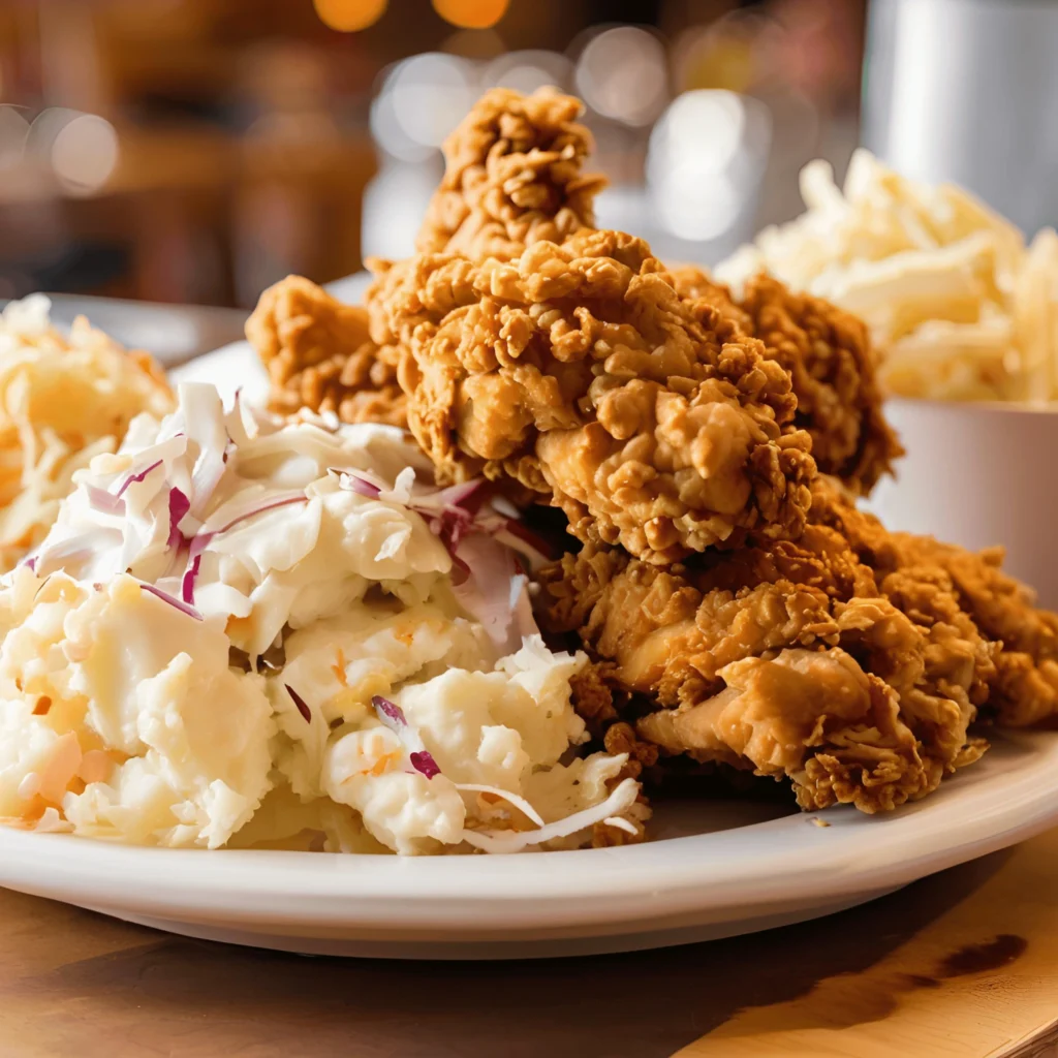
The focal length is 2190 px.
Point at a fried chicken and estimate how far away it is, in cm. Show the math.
Location: (779, 664)
Endpoints: (543, 588), (982, 744)
Size in the image = √((982 − 543)² + (744 − 588)²) = 466 px
True size ≈ 10.0 cm
Depth = focal length × true size / size in the image = 2190 × 10.0 / 466 = 47.0 cm
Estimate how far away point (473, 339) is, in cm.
47.2
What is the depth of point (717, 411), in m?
0.457
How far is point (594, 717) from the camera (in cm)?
48.3
